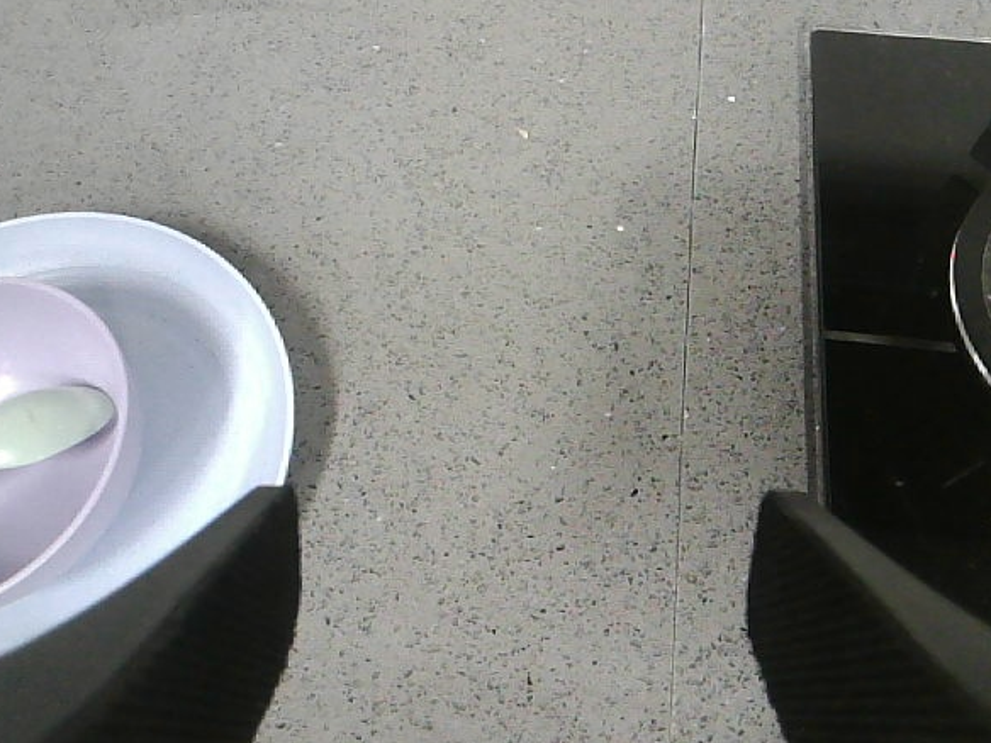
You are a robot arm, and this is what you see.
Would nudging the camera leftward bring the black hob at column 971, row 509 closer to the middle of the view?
No
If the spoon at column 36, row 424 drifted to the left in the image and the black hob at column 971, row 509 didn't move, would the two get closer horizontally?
No
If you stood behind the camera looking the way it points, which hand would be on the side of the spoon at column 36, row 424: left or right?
Left
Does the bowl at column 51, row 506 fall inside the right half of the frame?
No
